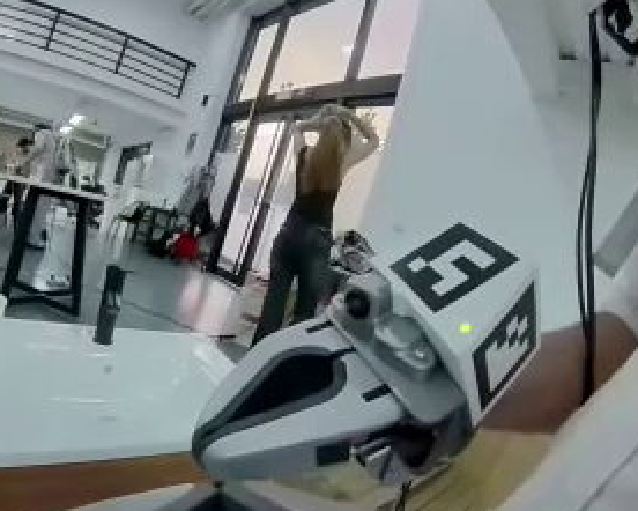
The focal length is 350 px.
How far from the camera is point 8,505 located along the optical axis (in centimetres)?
32.4

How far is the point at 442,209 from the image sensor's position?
7.870ft

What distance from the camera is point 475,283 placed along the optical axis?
18.0cm

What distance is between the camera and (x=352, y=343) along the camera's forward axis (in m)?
0.185

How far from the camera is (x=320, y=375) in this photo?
0.619ft

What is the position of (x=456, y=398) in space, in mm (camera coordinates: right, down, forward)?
(71, 68, 166)

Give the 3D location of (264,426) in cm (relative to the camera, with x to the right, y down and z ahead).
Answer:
(-2.3, 8.1, 15.2)

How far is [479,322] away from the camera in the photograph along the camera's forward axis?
0.164 metres

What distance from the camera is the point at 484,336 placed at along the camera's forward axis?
0.162 metres

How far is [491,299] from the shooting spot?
0.172 m

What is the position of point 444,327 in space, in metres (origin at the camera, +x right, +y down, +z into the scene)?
(0.060, 0.032, 0.163)

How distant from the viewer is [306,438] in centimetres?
14.9
